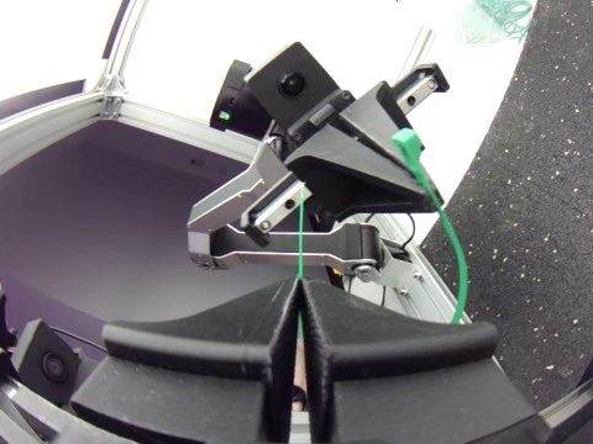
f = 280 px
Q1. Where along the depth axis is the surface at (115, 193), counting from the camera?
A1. The distance from the camera to the surface at (115, 193) is 187.0 centimeters.

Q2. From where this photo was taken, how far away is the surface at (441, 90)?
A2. The distance from the camera to the surface at (441, 90) is 15.1 centimeters.

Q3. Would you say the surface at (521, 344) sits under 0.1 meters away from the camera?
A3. nope

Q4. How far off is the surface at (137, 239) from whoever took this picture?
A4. The depth of the surface at (137, 239) is 161.9 centimeters.

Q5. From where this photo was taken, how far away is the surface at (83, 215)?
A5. The surface at (83, 215) sits 148.7 centimeters from the camera.

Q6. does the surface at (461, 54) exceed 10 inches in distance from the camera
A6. yep

